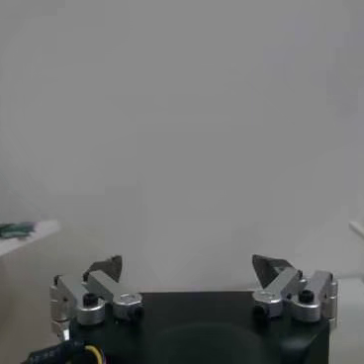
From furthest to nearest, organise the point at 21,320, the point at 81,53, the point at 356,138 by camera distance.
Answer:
the point at 21,320 → the point at 81,53 → the point at 356,138

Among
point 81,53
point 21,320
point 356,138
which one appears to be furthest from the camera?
point 21,320

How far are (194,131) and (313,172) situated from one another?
246mm

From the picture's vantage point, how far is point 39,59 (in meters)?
0.69

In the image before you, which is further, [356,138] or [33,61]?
[33,61]

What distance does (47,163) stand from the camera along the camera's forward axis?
711 millimetres

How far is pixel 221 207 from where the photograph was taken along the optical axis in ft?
2.19

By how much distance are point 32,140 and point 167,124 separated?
0.31 metres

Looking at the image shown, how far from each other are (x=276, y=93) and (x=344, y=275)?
380 mm

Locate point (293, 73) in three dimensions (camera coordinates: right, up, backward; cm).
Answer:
(20.9, 20.4, -61.9)

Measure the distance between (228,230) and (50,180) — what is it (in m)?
0.41

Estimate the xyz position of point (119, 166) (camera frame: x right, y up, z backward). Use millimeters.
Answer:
(-134, 32, -688)

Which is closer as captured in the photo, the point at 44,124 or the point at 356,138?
the point at 356,138

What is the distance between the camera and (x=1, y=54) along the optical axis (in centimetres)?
70.0

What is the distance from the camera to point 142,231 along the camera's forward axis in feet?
2.29

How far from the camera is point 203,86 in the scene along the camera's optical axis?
2.119 feet

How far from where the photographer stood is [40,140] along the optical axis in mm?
707

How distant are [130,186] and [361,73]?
1.617 ft

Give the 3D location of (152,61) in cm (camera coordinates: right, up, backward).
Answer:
(-5.9, 24.4, -65.5)

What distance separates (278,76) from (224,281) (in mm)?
423

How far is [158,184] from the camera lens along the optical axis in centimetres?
68.0

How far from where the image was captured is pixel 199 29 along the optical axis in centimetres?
63.6

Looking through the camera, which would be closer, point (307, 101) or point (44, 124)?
point (307, 101)
